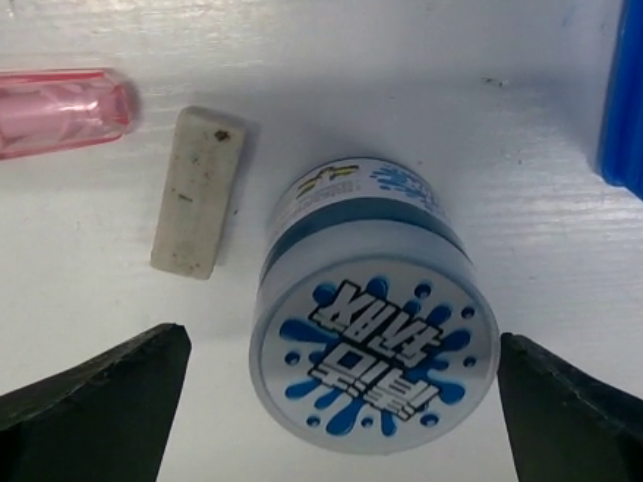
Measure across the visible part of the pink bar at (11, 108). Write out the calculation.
True size ~ 2.4 cm
Endpoints: (9, 75), (14, 157)
Apparent size = sqrt((14 - 9)**2 + (157 - 75)**2) = 82 px
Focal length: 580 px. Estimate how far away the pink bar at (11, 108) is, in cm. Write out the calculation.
Depth = focal length * true size / apparent size = 580 * 2.4 / 82 = 17.0 cm
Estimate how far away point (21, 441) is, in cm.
8.0
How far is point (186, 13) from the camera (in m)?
0.167
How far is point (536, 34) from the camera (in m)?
0.177
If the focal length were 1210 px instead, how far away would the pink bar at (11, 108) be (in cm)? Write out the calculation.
Depth = focal length * true size / apparent size = 1210 * 2.4 / 82 = 35.4 cm
